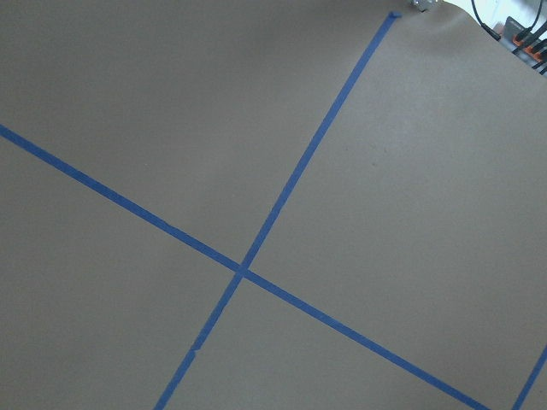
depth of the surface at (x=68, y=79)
Roughly 42.3 cm.
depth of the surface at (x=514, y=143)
Roughly 49.7 cm.
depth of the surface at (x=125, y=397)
Roughly 43.6 cm.
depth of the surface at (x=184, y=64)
Roughly 43.9 cm.
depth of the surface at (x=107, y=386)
Roughly 43.3 cm.
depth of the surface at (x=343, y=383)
Roughly 47.2 cm.
